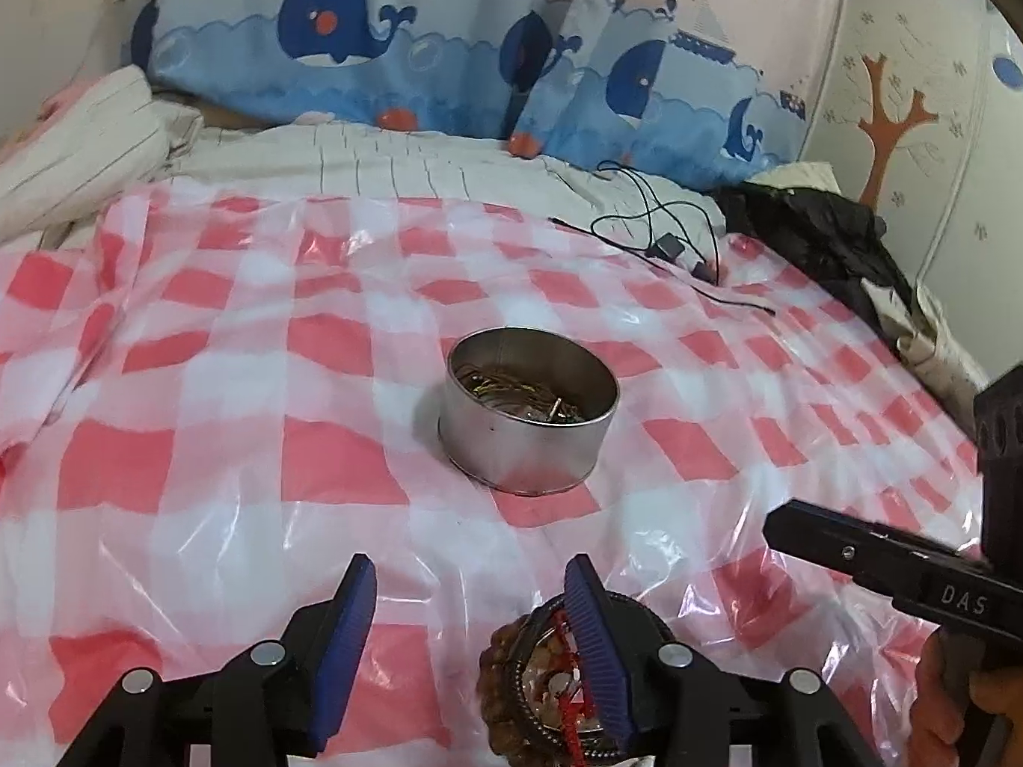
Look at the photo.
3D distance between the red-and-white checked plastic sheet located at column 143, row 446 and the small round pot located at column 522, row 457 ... 0.188 m.
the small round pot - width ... 0.088 m.
